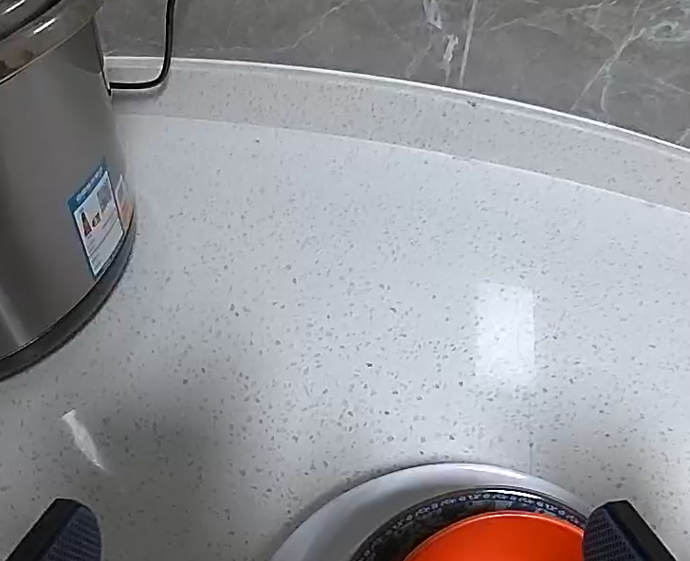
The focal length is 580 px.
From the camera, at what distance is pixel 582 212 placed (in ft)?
1.49

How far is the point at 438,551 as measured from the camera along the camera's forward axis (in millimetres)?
202

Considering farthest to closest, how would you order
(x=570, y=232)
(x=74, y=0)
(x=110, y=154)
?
(x=570, y=232) → (x=110, y=154) → (x=74, y=0)

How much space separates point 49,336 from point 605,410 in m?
0.34

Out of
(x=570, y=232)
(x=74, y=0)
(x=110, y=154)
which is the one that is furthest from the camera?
(x=570, y=232)

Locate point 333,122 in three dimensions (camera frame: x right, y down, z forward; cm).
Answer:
(-1.0, -13.5, 48.7)

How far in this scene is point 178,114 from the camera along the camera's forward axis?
50.0cm

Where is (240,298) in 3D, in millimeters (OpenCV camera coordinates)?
(-68, 11, 378)

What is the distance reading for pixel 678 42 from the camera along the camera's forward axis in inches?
14.81

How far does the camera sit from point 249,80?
470 mm

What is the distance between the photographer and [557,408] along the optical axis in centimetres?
33.3

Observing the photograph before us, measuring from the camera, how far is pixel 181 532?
279 mm

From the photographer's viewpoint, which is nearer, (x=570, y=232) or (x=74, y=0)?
(x=74, y=0)

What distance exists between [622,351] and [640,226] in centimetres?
14.0

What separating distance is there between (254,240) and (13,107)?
0.21 meters

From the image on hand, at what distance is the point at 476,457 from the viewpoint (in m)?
0.31

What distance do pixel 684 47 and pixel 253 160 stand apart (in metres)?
0.36

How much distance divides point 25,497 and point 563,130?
468 mm

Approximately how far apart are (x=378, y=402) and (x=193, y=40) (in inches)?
13.31

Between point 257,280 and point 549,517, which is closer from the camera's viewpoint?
point 549,517

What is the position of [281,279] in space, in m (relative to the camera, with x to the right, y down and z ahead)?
(-0.043, -0.001, 0.390)

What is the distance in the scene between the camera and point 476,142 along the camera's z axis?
0.47 m

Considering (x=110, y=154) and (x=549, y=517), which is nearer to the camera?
(x=549, y=517)
